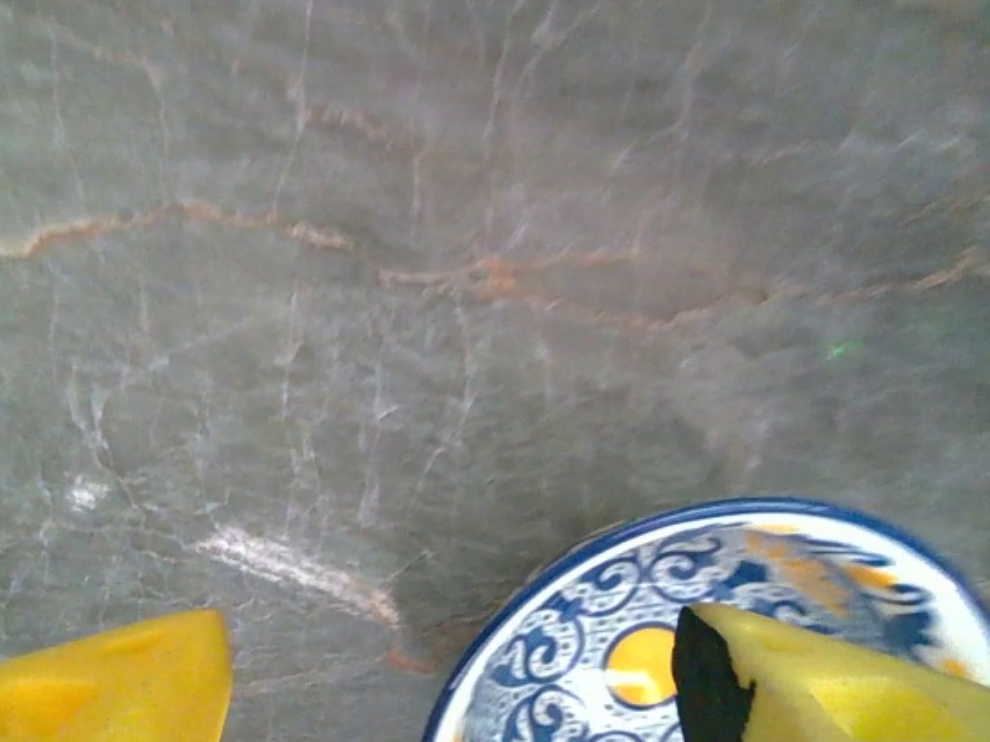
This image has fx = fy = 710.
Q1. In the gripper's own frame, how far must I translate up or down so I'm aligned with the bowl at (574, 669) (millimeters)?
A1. The up/down offset of the bowl at (574, 669) from the tool axis, in the tool frame, is 72 millimeters down.

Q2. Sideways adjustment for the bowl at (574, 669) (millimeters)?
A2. 32 millimeters right to line up with the bowl at (574, 669).

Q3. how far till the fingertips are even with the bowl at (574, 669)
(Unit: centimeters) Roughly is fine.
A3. That'd be 6 centimeters.

